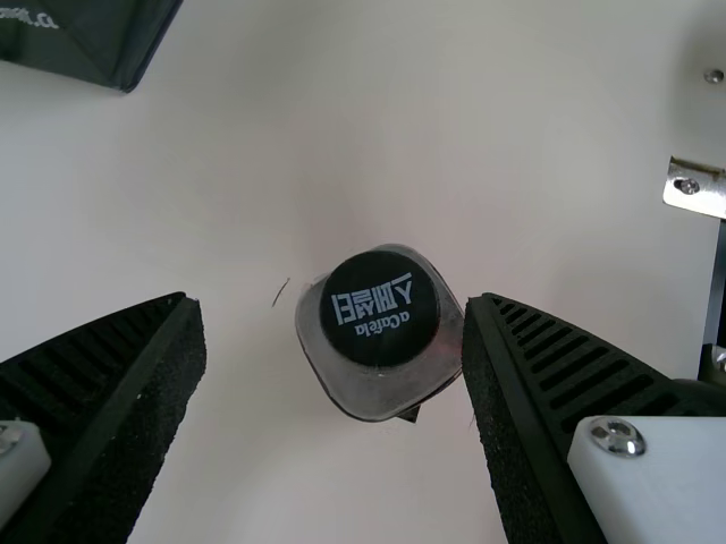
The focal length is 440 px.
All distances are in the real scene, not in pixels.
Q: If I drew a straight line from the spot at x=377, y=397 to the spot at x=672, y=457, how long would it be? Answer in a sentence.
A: The straight-line distance between the spot at x=377, y=397 and the spot at x=672, y=457 is 4.2 inches.
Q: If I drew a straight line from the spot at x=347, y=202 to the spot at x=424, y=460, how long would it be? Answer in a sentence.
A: The straight-line distance between the spot at x=347, y=202 and the spot at x=424, y=460 is 7.3 inches.
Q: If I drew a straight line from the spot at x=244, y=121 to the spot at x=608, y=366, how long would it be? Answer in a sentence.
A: The straight-line distance between the spot at x=244, y=121 and the spot at x=608, y=366 is 13.0 inches.
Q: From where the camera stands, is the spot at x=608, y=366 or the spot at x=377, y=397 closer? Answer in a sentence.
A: Measured from the camera, the closer of the spot at x=608, y=366 and the spot at x=377, y=397 is the spot at x=608, y=366.
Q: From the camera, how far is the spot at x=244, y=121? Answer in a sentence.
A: The spot at x=244, y=121 has a depth from the camera of 13.8 inches.
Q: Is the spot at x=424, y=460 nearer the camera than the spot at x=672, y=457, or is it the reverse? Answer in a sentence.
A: Of the spot at x=424, y=460 and the spot at x=672, y=457, the one in front from the camera's view is the spot at x=672, y=457.
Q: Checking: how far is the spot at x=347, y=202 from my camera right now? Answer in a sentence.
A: The distance between the lens and the spot at x=347, y=202 is 12.9 inches.
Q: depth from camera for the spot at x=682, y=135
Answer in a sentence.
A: Seen from the camera, the spot at x=682, y=135 lies at a depth of 12.9 inches.
